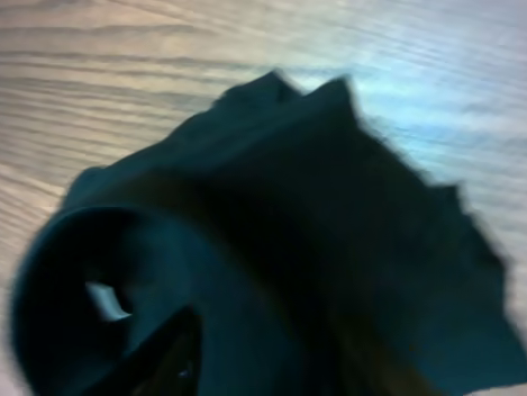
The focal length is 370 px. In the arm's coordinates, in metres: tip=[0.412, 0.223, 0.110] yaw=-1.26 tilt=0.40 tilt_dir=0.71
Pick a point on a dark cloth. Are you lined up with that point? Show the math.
Dark cloth: pixel (346, 251)
Where the gripper would land: (295, 240)
Error right in the image ≈ 0.028 m
Error up in the image ≈ -0.002 m
Image right, in the arm's axes = (cos(yaw), sin(yaw)) = (cos(-1.26), sin(-1.26)) = (0.306, -0.952)
Image up, in the arm's axes = (-sin(yaw), cos(yaw)) = (0.952, 0.306)
Move = error right × image right + error up × image up = 0.028 × (0.306, -0.952) + (-0.002) × (0.952, 0.306) = (0.007, -0.027) m
New position = tip + move = (0.412, 0.223) + (0.007, -0.027) = (0.419, 0.196) m
Length of the move = √(0.007² + (-0.027)²) = 0.028 m
Lined up (within 0.02 m)? 0.028 ≥ 0.02, so no
